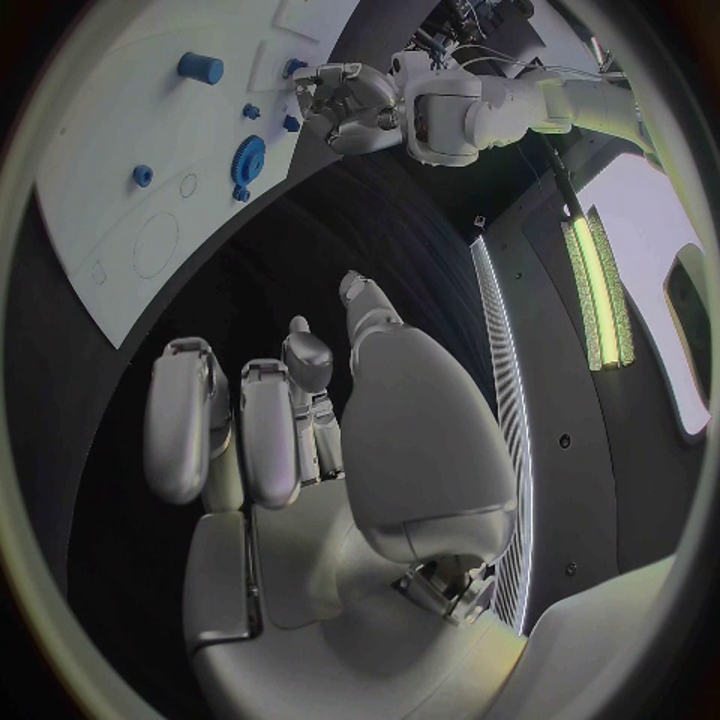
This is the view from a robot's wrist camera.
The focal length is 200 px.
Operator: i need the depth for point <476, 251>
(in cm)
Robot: It's roughly 248.6 centimeters from the lens.
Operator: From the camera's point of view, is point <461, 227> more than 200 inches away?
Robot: no
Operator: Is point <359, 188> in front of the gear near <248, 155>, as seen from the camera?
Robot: no
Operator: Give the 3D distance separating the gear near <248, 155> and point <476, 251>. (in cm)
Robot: My estimate is 316.4 centimeters.
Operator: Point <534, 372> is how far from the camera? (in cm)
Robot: It's roughly 120.7 centimeters from the lens.
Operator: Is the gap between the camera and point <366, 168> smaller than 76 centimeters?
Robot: no
